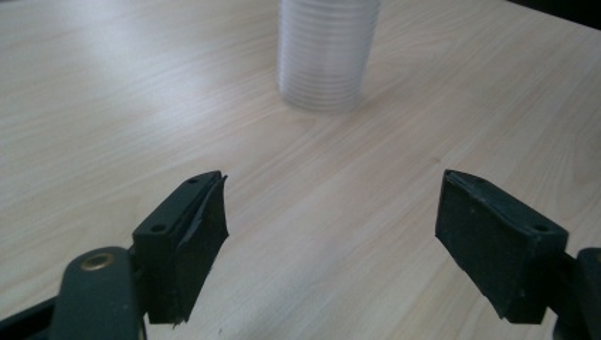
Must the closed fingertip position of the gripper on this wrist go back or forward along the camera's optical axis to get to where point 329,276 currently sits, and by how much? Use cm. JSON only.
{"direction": "forward", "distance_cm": 4.4}

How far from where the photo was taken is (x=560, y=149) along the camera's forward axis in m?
0.24

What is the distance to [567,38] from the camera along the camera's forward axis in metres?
0.38

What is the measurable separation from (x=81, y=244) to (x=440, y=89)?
11.59 inches

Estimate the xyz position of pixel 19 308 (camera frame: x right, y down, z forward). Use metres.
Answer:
(-0.127, 0.062, 0.138)

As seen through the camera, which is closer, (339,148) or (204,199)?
(204,199)

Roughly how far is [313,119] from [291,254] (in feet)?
0.38

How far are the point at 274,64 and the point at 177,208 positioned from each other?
243mm

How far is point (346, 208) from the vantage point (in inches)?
7.37

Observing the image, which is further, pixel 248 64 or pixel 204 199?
pixel 248 64

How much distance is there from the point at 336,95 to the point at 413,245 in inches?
4.80

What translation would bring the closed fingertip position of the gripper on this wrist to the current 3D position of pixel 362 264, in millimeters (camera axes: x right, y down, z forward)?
(23, 43, 50)

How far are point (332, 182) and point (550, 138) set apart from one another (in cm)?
19.1

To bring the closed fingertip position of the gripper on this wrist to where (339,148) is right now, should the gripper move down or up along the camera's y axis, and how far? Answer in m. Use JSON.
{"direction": "up", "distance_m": 0.023}

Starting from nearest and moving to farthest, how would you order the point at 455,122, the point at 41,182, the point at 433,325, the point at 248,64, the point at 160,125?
the point at 433,325 → the point at 41,182 → the point at 160,125 → the point at 455,122 → the point at 248,64

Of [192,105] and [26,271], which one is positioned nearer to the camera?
[26,271]

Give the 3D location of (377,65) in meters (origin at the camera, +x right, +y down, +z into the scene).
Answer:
(0.076, -0.103, 0.303)

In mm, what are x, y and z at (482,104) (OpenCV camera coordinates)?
(162, -59, 272)

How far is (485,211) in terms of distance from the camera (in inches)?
3.03

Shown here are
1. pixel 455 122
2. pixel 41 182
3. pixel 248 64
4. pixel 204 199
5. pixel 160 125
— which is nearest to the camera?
pixel 204 199

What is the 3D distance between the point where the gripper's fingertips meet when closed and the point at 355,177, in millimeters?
95

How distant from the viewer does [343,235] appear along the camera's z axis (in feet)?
0.57

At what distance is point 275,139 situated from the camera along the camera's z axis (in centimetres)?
22.3

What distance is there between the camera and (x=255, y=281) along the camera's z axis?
0.505ft

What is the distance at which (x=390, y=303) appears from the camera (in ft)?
0.49

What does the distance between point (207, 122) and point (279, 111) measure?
2.21 inches

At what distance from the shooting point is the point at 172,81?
0.26 meters
